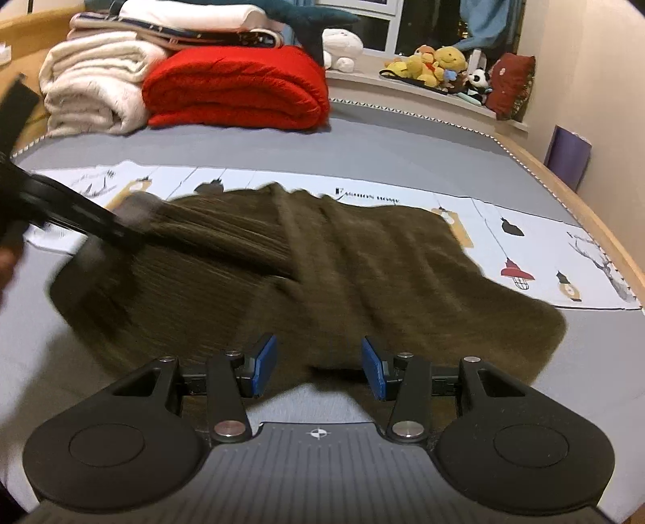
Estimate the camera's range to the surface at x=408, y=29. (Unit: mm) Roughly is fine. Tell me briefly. Somewhere near 1539 mm.
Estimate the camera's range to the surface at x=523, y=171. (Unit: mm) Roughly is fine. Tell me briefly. Somewhere near 906 mm.
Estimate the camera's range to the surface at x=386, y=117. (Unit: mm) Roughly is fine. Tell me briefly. Somewhere near 1098 mm.
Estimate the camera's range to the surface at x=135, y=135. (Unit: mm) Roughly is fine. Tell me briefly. Somewhere near 757 mm.
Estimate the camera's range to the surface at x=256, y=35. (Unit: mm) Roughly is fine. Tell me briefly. Somewhere near 709 mm.
